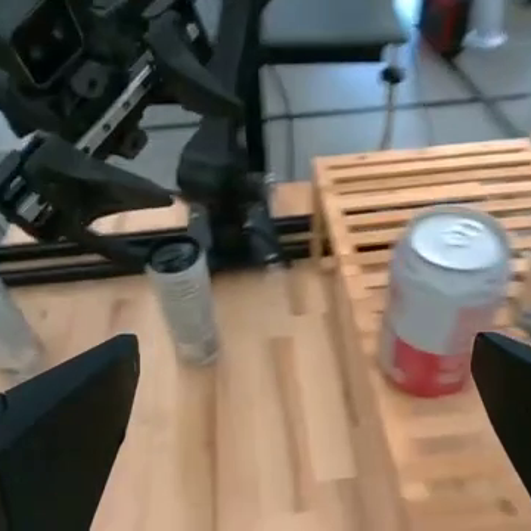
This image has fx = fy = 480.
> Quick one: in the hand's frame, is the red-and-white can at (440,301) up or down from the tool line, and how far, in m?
0.049 m down
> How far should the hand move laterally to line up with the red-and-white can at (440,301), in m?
0.081 m to the right
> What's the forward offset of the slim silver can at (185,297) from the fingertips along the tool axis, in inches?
Roughly 13.0 in
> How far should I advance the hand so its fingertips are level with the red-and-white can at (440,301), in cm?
Roughly 13.4 cm
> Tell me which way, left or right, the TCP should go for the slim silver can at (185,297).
Left
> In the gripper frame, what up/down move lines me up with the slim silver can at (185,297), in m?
0.134 m down
